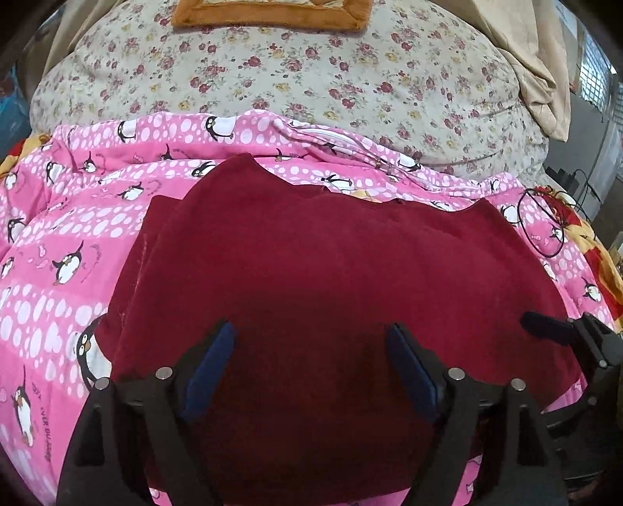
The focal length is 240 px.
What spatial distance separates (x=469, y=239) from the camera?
207mm

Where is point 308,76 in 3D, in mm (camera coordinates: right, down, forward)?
(-6, -336, 340)

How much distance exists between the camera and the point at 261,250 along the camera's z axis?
144 mm

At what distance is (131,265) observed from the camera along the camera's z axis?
123 mm

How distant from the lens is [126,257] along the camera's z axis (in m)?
0.15

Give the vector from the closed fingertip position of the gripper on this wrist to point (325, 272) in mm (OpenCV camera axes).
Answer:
(8, -28, 11)

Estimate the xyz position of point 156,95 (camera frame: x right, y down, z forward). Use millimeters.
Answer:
(-293, -312, 297)

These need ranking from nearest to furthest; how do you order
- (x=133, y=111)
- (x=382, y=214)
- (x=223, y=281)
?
1. (x=223, y=281)
2. (x=382, y=214)
3. (x=133, y=111)

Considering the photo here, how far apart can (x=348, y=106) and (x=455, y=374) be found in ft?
1.40

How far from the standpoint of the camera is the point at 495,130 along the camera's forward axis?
1.320 feet

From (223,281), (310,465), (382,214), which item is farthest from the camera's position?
(382,214)

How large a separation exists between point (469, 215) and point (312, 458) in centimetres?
28.7

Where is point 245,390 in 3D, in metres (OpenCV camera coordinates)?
(-0.029, 0.056, 0.090)

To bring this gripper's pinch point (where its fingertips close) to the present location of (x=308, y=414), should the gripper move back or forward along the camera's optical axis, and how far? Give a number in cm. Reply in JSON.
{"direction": "back", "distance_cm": 4.4}

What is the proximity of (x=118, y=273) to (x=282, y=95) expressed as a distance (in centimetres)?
36.5

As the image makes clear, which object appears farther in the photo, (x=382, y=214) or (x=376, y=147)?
(x=376, y=147)

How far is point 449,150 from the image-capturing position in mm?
389

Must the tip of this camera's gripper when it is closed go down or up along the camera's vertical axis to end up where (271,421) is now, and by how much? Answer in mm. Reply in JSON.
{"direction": "down", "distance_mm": 32}

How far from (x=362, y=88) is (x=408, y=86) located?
105 millimetres

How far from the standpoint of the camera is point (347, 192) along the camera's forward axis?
30.8cm

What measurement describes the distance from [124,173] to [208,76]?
22.6cm

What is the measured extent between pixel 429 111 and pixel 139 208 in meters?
0.53

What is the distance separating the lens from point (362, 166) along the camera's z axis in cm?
36.5

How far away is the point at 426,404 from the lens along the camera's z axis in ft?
0.20

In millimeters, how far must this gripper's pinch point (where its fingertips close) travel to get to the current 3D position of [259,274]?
39

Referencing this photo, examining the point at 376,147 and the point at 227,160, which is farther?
the point at 376,147
